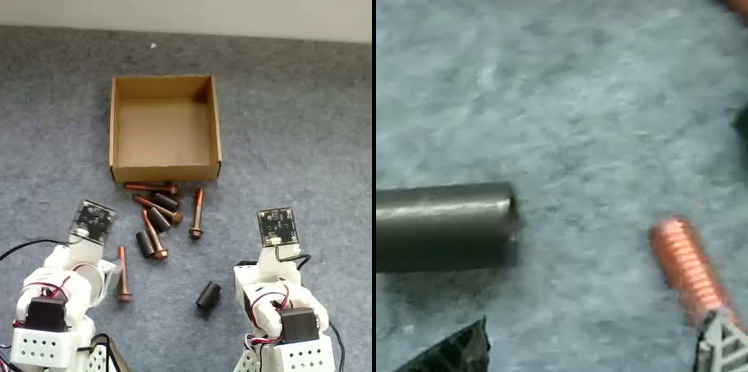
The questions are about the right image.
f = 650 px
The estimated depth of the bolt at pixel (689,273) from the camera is 13.1 cm.
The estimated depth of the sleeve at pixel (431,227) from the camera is 13.0 cm.
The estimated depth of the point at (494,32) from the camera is 15.3 cm.
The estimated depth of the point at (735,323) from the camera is 12.9 cm.
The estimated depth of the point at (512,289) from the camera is 14.1 cm.
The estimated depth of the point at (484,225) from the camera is 12.9 cm.
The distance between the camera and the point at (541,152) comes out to 14.6 cm.
